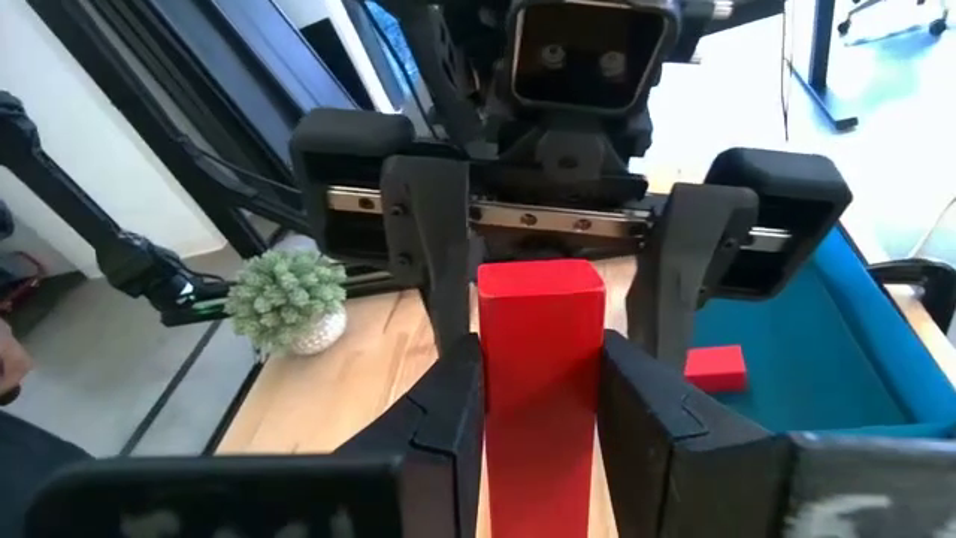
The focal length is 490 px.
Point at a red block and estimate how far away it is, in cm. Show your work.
Location: (714, 368)
Opposite edges: (713, 346), (716, 391)
Size in pixels = √((716 - 713)² + (391 - 346)²) = 45 px
Physical size ≈ 4.0 cm
Distance = focal length × physical size / size in pixels = 490 × 4.0 / 45 = 43.6 cm
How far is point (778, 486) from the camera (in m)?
0.038
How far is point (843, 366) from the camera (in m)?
0.425
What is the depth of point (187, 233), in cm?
286.8
